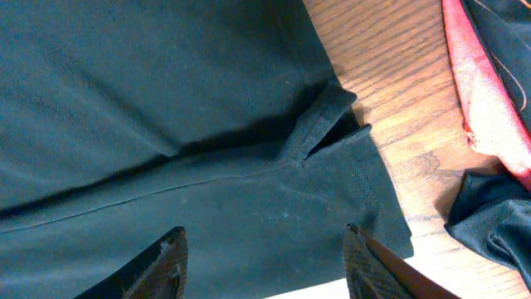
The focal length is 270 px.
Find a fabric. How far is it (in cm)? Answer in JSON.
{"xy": [489, 219], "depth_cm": 16.7}
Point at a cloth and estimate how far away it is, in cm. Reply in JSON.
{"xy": [496, 110], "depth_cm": 15.3}
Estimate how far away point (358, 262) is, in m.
0.080
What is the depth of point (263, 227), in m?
0.203
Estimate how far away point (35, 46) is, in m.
0.176
